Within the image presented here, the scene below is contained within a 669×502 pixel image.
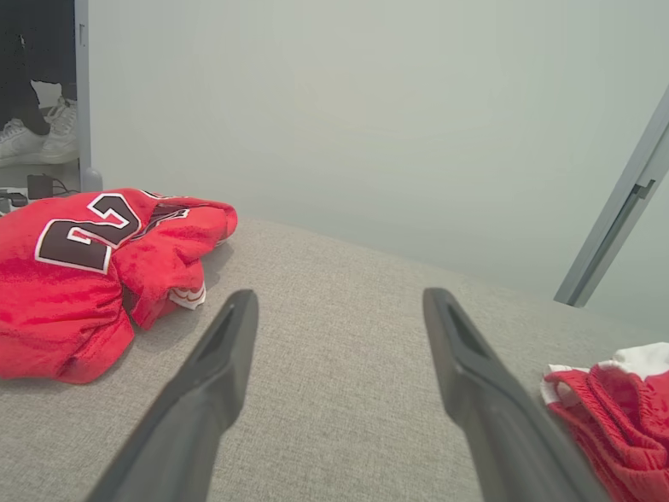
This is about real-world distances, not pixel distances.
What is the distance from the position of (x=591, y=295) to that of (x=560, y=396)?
0.58 meters

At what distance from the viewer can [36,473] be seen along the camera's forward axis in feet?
0.66

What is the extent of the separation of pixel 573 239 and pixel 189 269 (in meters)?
0.67

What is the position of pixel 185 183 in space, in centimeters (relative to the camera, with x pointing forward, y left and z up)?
(82.3, 28.8, 13.0)

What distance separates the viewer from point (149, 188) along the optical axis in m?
0.84

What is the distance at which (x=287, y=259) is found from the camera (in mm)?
431

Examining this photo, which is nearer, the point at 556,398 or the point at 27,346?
the point at 27,346

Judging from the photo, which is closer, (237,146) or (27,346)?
(27,346)

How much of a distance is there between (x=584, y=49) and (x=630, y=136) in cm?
15.5

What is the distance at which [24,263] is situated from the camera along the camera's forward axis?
0.26 m

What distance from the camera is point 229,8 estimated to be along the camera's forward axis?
0.67 metres

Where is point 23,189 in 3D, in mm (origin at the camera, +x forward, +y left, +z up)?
(1220, 898, 178)

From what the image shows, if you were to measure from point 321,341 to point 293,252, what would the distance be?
149mm

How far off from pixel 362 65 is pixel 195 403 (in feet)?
2.25

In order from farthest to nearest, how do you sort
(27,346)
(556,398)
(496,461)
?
(556,398) > (27,346) > (496,461)

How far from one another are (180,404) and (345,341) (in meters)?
0.26

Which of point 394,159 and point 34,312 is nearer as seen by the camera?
point 34,312

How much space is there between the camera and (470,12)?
612mm

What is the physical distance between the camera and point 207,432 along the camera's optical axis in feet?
0.24

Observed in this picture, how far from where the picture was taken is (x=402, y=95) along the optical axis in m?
0.68

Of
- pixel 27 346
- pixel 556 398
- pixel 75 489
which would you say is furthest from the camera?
pixel 556 398

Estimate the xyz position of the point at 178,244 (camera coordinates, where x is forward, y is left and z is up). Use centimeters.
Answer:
(29.8, 10.9, 0.4)

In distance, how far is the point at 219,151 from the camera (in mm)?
781
